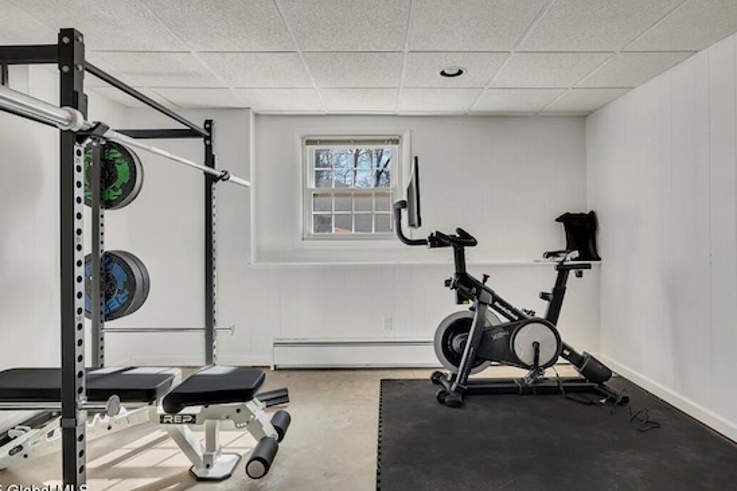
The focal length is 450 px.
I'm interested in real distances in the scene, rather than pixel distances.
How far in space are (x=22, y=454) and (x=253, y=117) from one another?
9.45 feet

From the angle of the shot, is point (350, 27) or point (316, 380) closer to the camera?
point (350, 27)

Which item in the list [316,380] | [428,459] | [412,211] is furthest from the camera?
[316,380]

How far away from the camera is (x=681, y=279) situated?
2855mm

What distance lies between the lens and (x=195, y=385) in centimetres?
218

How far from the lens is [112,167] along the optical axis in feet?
8.08

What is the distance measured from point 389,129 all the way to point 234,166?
1.43 metres

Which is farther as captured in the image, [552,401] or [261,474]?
[552,401]

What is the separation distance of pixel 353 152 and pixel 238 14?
2.10 m

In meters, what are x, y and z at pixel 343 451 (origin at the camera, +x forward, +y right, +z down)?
(2.49, -0.13, 1.12)

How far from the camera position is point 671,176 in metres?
2.90

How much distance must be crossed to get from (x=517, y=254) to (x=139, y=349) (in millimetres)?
3481

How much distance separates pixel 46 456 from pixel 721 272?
387 cm

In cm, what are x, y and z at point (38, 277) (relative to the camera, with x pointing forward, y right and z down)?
(284, -204, 20)

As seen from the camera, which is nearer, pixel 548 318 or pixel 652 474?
pixel 652 474

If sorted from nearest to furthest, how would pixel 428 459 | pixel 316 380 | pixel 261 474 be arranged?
1. pixel 261 474
2. pixel 428 459
3. pixel 316 380

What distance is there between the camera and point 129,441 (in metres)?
2.67

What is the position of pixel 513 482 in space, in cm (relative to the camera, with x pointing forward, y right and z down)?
(213, 68, 111)

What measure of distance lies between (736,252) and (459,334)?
1.76m

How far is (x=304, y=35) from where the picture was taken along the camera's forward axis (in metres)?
2.42

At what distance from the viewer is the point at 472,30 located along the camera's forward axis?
7.62 feet

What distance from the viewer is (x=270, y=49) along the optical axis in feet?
8.55

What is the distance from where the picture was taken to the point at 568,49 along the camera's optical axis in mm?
2549
